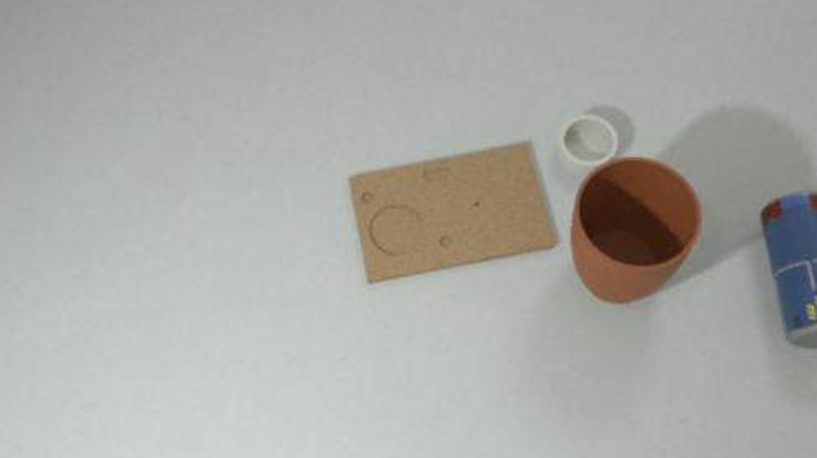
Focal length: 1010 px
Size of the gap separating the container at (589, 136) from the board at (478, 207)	0.028 m
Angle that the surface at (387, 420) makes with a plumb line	90 deg
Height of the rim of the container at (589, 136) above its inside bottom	0.023 m
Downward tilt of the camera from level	67 deg
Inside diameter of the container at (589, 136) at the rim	0.045 m
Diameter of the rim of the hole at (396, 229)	0.051 m
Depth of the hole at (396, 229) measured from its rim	0.005 m
